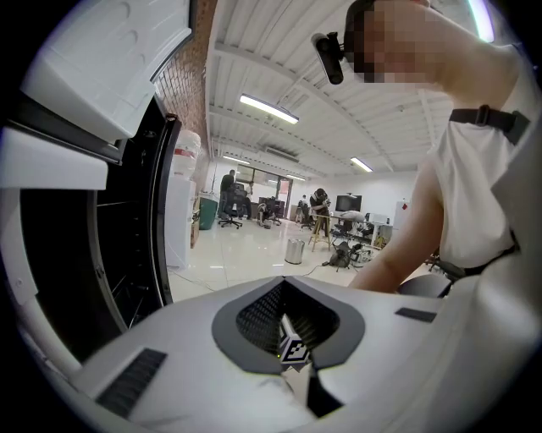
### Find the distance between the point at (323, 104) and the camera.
2.04 m

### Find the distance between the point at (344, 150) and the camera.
3.55 m

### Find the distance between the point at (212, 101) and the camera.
2.16 m

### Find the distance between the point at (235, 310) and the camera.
0.06 m

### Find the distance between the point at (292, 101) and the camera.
2.10 m

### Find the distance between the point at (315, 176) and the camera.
4.94 m

